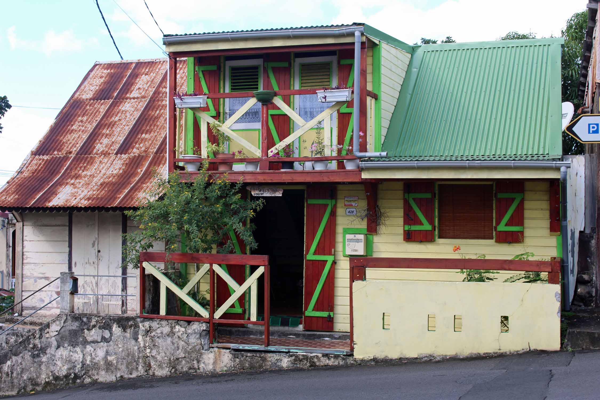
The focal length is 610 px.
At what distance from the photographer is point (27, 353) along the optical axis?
10141 millimetres

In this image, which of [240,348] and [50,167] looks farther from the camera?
[50,167]

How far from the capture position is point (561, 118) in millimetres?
9906

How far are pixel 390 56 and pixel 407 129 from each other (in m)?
1.35

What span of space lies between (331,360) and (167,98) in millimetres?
6983

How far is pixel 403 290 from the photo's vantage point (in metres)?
8.50

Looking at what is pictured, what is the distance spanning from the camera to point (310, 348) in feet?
29.6

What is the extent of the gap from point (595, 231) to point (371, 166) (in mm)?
4401

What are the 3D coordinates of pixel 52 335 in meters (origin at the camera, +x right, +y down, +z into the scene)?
(-4.05, 2.22, 9.98)

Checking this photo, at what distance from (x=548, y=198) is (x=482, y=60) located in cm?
338

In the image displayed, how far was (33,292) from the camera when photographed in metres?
11.9

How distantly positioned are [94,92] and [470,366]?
10351 millimetres

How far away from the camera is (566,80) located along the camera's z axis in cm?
1888

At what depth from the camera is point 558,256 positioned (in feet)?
30.8

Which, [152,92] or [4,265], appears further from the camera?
[4,265]

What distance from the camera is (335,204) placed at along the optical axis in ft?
34.1

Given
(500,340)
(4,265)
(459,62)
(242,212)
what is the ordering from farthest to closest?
1. (4,265)
2. (459,62)
3. (242,212)
4. (500,340)

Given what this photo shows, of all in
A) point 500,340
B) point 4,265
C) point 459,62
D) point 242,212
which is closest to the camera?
point 500,340

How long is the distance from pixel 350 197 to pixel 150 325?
386 cm

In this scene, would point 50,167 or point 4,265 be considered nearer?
point 50,167

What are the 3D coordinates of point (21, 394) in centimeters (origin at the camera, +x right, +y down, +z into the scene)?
(-463, 323, 1013)

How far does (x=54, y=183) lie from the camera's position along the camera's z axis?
11.8 meters

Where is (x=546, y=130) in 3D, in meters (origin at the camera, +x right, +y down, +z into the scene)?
(3.96, -1.12, 9.79)
